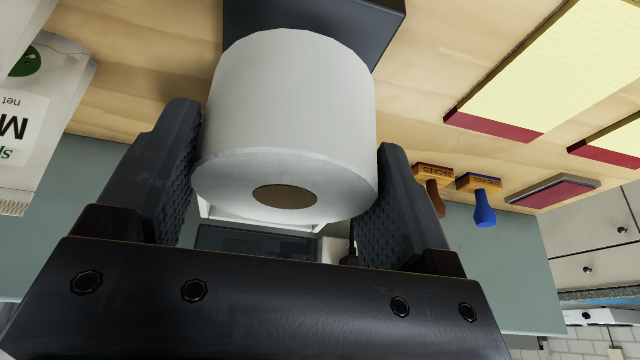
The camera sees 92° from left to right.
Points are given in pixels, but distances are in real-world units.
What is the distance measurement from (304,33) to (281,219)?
7.8 cm

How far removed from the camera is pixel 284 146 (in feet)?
0.283

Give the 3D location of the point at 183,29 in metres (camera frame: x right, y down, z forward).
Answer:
(-0.109, -0.121, 0.246)

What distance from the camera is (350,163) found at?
9.3cm

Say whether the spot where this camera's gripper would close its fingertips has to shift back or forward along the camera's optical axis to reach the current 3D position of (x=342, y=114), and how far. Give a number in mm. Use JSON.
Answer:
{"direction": "back", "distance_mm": 32}

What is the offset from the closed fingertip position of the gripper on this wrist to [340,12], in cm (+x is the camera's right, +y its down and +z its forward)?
(2.7, -10.2, 7.5)

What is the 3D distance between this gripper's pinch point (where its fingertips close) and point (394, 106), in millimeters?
218

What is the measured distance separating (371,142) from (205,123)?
57 mm

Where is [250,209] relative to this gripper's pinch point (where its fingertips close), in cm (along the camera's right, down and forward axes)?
(-1.6, 2.2, 0.1)

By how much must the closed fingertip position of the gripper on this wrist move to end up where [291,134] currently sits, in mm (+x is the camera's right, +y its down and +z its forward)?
(6, -4, -42)

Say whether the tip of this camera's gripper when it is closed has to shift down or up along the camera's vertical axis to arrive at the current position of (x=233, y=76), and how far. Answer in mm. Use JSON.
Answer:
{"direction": "up", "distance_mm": 25}

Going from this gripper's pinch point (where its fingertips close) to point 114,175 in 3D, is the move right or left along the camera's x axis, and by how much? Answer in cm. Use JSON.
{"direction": "left", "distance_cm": 3.8}

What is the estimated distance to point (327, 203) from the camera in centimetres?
12.0

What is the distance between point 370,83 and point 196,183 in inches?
2.98

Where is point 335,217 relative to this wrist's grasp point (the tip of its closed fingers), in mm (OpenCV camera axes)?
(21, 26, 5)

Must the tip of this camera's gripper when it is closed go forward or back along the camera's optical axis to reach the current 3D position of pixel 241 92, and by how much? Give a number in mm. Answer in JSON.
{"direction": "back", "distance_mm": 33}

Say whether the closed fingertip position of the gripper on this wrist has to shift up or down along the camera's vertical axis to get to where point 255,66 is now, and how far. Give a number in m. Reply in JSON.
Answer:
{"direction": "up", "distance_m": 0.028}

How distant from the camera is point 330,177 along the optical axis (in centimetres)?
9.9

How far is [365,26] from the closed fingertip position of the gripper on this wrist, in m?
0.136

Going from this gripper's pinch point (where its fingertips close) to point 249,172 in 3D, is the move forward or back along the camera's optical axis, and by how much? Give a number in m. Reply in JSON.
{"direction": "back", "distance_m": 0.031}
